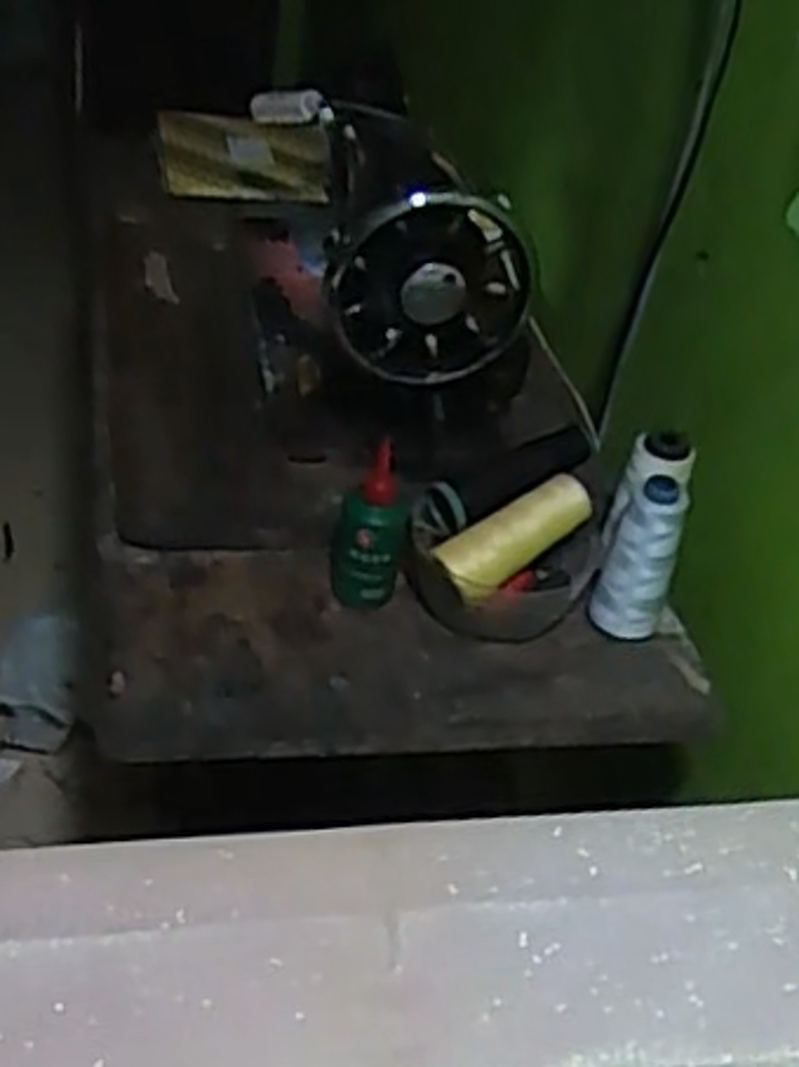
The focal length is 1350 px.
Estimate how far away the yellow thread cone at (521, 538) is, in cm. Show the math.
Opposite edges: (450, 579), (588, 492)
Physical span ~ 10.6 cm
Span in the image = sqrt((588 - 450)**2 + (579 - 492)**2) = 163 px
Distance from the camera = focal length * physical span / span in the image = 1350 * 10.6 / 163 = 87.8 cm
